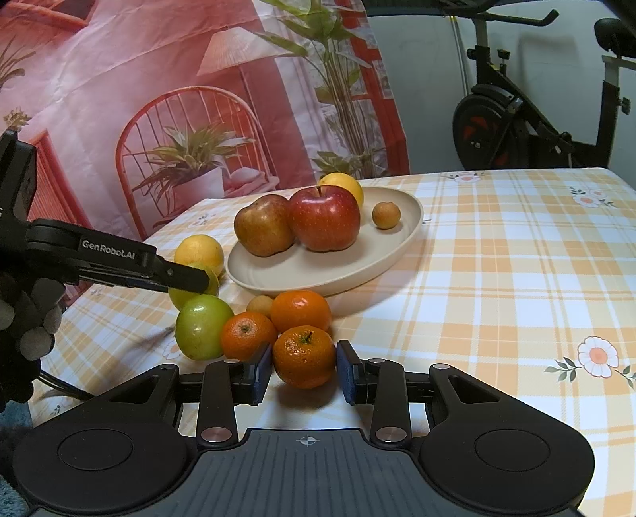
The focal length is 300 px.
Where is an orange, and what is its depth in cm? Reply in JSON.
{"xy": [303, 354], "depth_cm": 12.8}
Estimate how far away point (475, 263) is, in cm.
20.5
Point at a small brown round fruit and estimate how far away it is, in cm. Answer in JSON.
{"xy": [387, 214], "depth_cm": 27.2}
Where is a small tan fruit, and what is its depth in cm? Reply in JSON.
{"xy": [261, 304], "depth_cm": 21.4}
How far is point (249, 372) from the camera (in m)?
0.10
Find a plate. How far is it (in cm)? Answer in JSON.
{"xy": [297, 268], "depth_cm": 28.0}
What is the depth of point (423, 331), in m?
0.17
